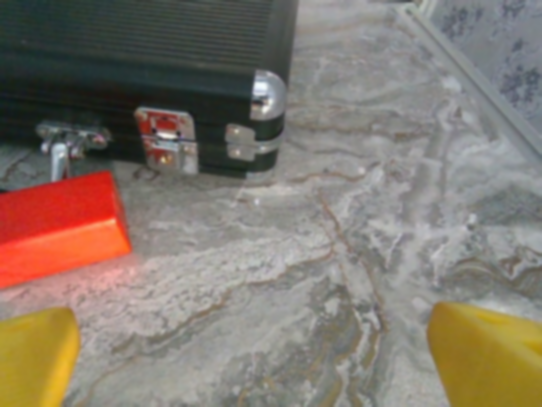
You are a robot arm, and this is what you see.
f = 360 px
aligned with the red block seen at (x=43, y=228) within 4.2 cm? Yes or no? no
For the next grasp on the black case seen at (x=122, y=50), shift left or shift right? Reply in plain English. Left, that's it.
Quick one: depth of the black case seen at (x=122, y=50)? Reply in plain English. About 15.8 cm from the camera.
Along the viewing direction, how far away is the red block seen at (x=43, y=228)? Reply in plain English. Roughly 14.3 cm from the viewpoint.
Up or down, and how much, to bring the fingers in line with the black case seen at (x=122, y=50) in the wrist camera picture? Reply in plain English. That's 6.0 cm up, gripper frame.
